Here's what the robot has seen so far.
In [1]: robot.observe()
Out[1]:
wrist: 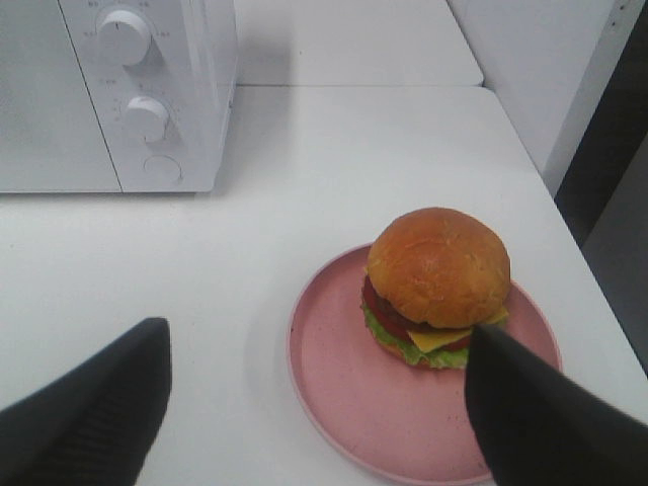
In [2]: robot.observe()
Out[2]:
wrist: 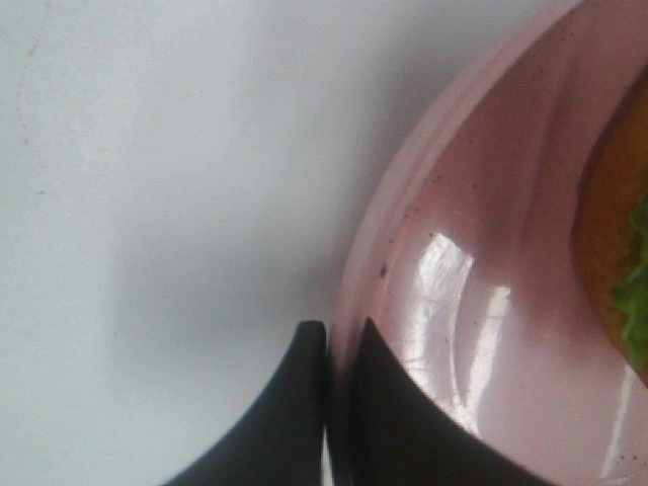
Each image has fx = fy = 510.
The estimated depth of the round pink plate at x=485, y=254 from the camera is 13.9 cm.
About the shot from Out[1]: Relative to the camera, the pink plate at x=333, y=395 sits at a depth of 37.6 cm.
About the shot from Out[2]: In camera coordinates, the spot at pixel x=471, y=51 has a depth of 13.6 cm.
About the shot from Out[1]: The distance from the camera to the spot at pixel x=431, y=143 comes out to 61.0 cm.
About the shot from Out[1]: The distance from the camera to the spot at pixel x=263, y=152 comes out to 58.9 cm.
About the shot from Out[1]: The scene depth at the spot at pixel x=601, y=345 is 41.5 cm.
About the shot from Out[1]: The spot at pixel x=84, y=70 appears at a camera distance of 41.8 cm.
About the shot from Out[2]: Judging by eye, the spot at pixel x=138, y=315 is 14.3 cm from the camera.
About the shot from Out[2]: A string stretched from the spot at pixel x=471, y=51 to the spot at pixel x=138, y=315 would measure 11.6 cm.
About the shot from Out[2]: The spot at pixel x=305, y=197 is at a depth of 13.8 cm.
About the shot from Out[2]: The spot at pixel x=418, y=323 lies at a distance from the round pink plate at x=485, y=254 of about 2.7 cm.
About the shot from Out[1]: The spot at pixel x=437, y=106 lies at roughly 66.7 cm from the camera.
